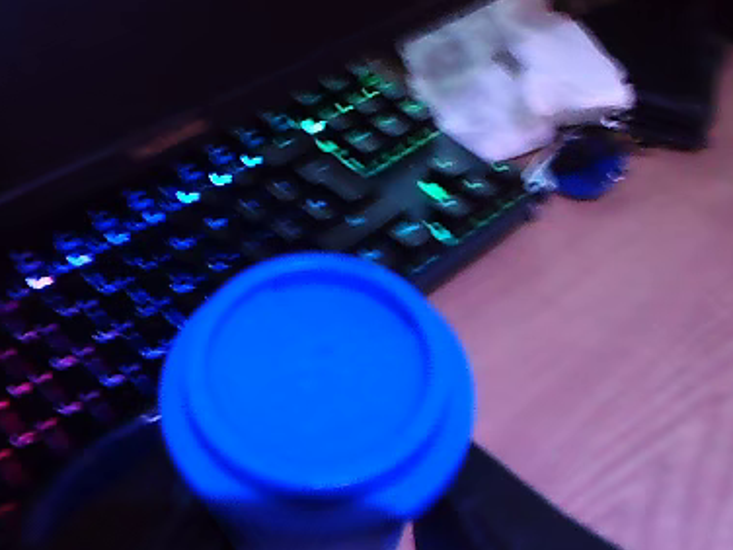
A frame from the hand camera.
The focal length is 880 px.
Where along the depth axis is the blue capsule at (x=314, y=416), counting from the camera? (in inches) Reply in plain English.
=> The estimated depth of the blue capsule at (x=314, y=416) from the camera is 3.8 inches.
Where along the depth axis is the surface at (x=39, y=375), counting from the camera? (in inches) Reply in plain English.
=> The estimated depth of the surface at (x=39, y=375) from the camera is 12.9 inches.
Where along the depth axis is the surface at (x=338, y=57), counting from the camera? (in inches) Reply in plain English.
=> The estimated depth of the surface at (x=338, y=57) from the camera is 13.5 inches.
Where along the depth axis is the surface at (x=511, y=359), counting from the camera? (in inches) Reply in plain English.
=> The estimated depth of the surface at (x=511, y=359) from the camera is 15.5 inches.
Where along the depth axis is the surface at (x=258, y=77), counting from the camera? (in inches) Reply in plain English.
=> The estimated depth of the surface at (x=258, y=77) from the camera is 12.6 inches.
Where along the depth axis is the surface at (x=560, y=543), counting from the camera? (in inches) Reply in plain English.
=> The estimated depth of the surface at (x=560, y=543) from the camera is 3.5 inches.
